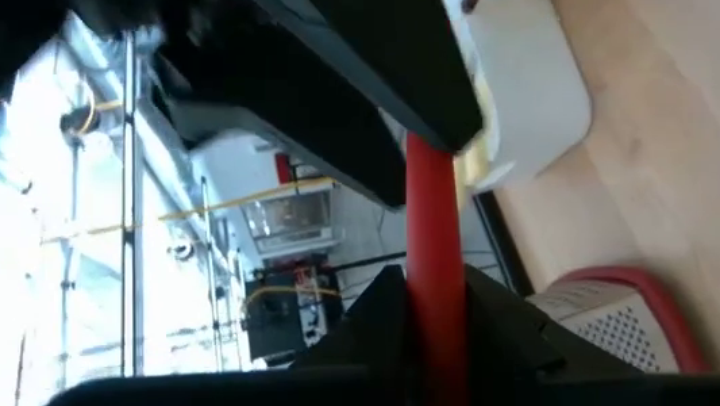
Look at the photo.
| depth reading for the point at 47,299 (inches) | 113 |
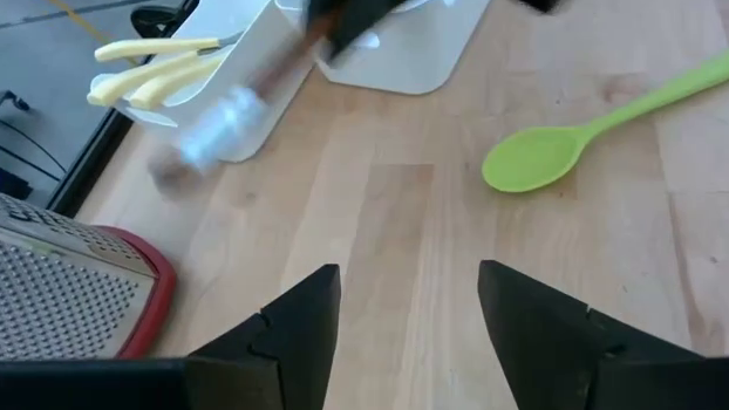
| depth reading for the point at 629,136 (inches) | 9 |
